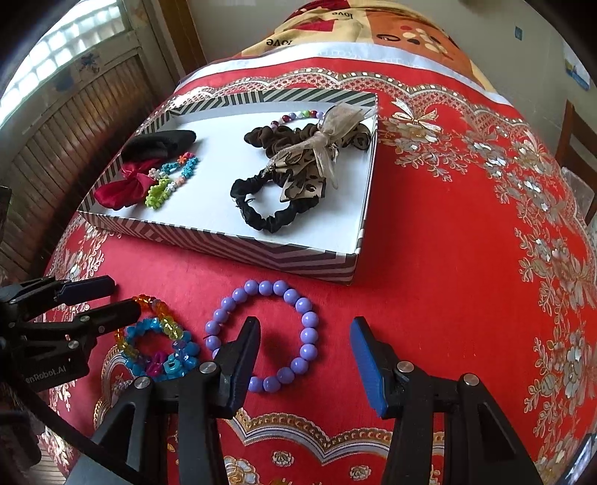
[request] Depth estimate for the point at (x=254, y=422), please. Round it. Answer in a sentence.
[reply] Looking through the camera, the point at (x=254, y=422) is about 4 inches away.
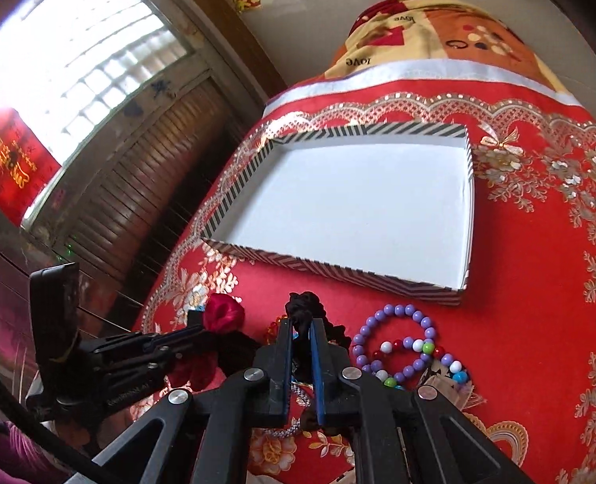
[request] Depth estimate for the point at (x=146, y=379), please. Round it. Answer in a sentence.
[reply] Looking through the camera, the point at (x=146, y=379) is about 5 inches away.
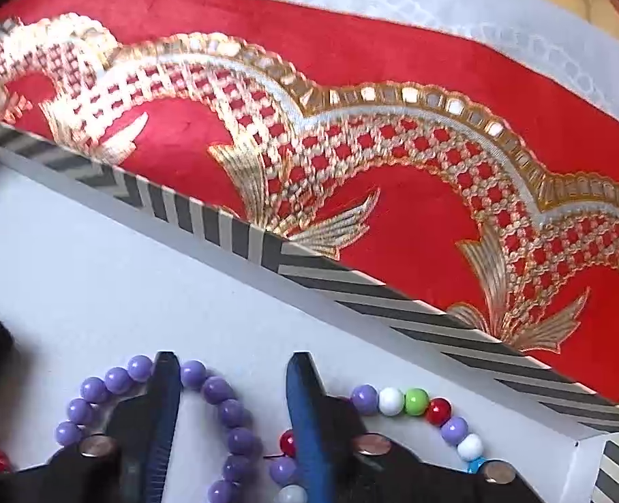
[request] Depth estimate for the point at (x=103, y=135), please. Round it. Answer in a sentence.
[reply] Looking through the camera, the point at (x=103, y=135) is about 7 inches away.
